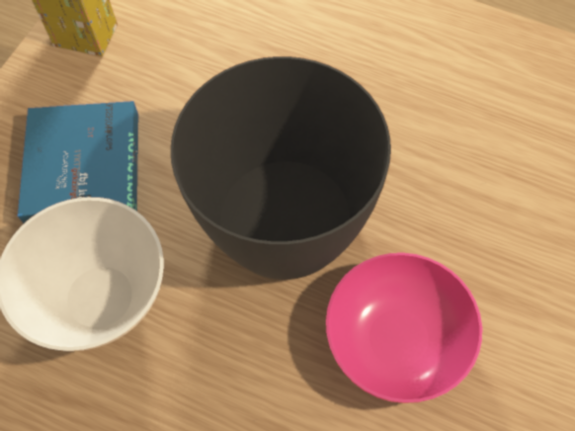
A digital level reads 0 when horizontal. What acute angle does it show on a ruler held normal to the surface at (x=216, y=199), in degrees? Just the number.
17
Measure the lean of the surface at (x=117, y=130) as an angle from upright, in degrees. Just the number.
90
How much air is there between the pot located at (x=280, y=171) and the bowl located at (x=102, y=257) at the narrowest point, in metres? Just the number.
0.05
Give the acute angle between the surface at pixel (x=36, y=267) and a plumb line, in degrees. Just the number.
32
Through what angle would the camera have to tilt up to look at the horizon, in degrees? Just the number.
63
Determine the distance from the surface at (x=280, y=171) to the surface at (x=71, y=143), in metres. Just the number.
0.25
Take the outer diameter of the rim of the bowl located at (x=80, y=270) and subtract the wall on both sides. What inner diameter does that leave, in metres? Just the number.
0.16
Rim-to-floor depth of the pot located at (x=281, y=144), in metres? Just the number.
0.16
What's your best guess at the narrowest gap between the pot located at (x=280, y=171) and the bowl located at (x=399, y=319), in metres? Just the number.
0.02
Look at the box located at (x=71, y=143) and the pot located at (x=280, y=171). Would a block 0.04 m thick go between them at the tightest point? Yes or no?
yes
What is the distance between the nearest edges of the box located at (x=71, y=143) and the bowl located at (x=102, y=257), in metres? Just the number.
0.03
